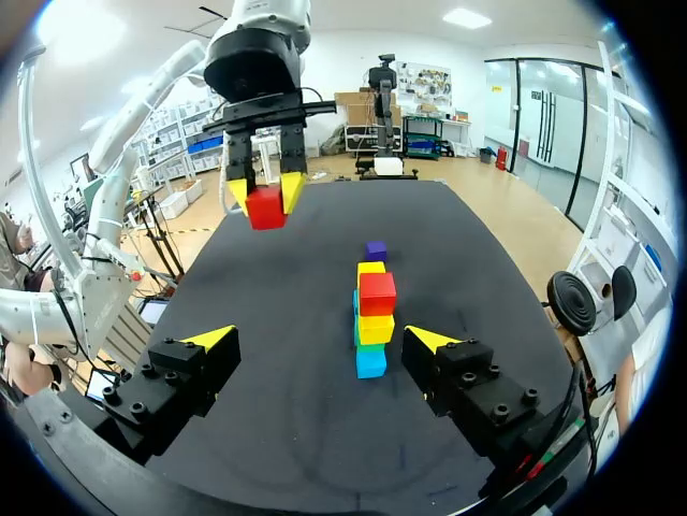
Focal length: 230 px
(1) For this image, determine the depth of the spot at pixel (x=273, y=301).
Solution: It's 34 centimeters away.
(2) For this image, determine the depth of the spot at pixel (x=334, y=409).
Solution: It's 21 centimeters away.
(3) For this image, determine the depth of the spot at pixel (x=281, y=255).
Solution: It's 43 centimeters away.
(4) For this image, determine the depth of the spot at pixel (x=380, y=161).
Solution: It's 236 centimeters away.
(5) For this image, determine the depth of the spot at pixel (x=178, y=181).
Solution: It's 398 centimeters away.
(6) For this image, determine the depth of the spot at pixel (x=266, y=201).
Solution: It's 19 centimeters away.
